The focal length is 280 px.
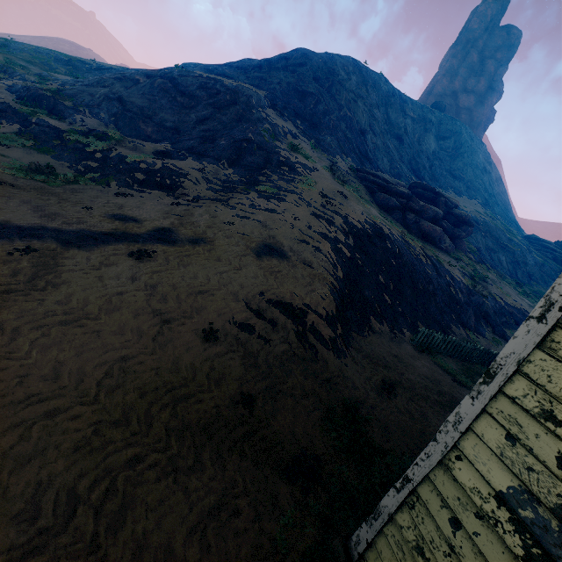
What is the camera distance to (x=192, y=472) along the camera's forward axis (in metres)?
4.28

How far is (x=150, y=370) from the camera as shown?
5.50 m

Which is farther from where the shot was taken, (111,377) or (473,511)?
(111,377)

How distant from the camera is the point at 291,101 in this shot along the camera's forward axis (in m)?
32.4

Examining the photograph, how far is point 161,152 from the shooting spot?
19594mm

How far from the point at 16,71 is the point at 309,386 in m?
38.9

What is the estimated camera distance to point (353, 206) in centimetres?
1839

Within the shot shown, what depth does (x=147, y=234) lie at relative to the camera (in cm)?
987

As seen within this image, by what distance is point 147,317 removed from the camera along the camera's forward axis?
648 centimetres

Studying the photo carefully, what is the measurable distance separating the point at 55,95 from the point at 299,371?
29.1m

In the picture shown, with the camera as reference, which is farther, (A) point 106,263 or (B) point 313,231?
(B) point 313,231

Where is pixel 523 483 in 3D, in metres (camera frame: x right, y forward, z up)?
(1.75, 2.03, -1.46)

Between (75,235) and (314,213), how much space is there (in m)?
10.8

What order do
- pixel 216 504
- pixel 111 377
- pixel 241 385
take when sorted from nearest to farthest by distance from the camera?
pixel 216 504 → pixel 111 377 → pixel 241 385

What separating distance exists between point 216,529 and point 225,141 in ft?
72.7

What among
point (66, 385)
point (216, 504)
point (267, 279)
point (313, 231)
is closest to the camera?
point (216, 504)

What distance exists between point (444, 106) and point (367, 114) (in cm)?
3478

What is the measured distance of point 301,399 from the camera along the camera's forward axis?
669cm

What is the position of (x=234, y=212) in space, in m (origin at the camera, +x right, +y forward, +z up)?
(-2.24, 13.39, 3.28)

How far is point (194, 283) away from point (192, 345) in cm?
220

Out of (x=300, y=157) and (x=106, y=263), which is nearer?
(x=106, y=263)

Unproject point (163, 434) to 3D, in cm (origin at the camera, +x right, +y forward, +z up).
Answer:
(-191, 458, -250)

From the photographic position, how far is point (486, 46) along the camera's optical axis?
6631cm
